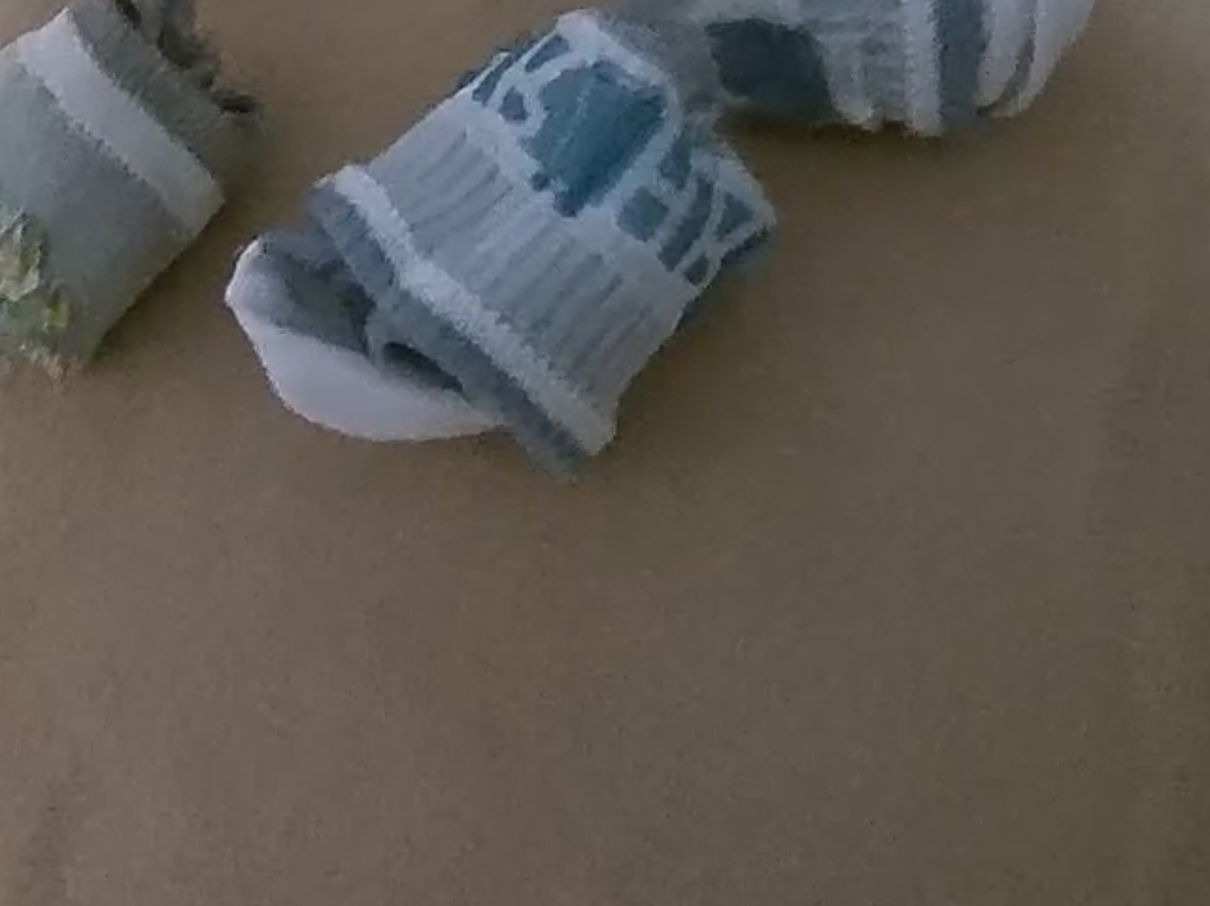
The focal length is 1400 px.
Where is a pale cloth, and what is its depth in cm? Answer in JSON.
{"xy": [1175, 521], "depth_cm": 20.9}
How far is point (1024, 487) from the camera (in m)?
0.21
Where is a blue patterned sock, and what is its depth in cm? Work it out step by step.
Position in the image: (504, 267)
Endpoints: (317, 421), (715, 130)
Size in the image = sqrt((715 - 317)^2 + (421 - 130)^2) = 493 px
Actual size ≈ 7.2 cm
Distance = focal length * actual size / size in the image = 1400 * 7.2 / 493 = 20.4 cm
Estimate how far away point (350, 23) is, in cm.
24.4
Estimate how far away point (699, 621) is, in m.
0.21
